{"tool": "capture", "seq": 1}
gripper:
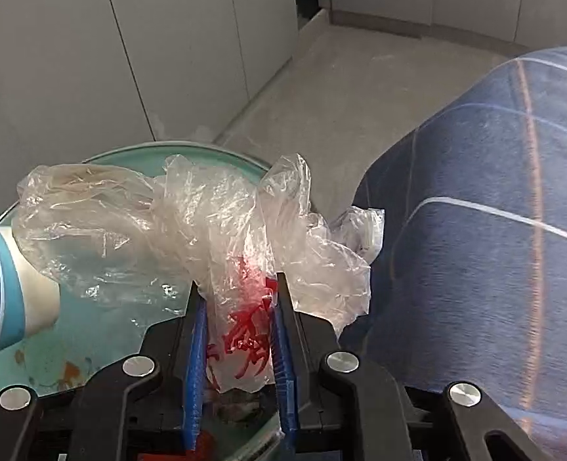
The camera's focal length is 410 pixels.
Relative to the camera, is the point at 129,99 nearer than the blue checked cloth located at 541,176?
no

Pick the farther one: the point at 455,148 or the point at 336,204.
the point at 336,204

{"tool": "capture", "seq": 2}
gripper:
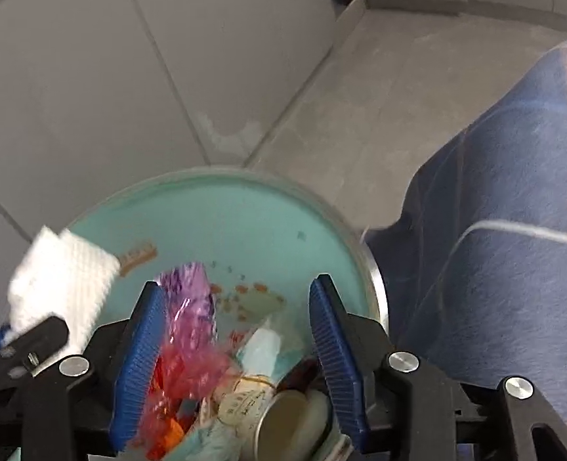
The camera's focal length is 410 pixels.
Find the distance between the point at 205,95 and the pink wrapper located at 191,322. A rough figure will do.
64cm

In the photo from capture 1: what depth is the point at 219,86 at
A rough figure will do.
99cm

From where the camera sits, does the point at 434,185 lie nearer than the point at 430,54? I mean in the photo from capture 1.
yes

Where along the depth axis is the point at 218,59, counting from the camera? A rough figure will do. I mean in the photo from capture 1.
94cm

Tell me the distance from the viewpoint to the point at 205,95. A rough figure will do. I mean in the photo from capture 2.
81cm

